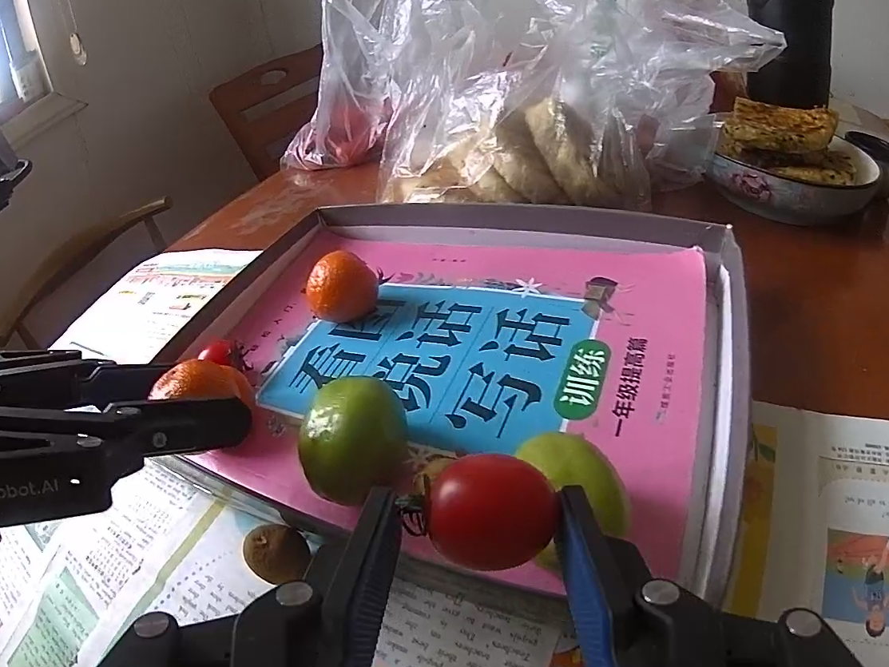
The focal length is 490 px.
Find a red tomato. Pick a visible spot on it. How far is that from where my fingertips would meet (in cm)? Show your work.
Where the fingertips would meet: pixel (484, 507), depth ≈ 12.9 cm
Red tomato: pixel (491, 512), depth ≈ 10.4 cm
Forward = object depth - fingertip depth = 10.4 - 12.9 = -2.5 cm
Right of the fingertips ≈ 0.1 cm
Down from the fingertips ≈ -0.6 cm
Distance = √(forward² + right² + down²) = √((-2.5)² + 0.1² + (-0.6)²) = 2.6 cm
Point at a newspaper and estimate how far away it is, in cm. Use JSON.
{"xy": [877, 552], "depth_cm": 14.3}
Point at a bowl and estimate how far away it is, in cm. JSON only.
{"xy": [779, 198], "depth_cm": 29.7}
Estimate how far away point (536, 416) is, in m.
0.214
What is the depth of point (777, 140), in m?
0.289
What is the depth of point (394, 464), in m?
0.188
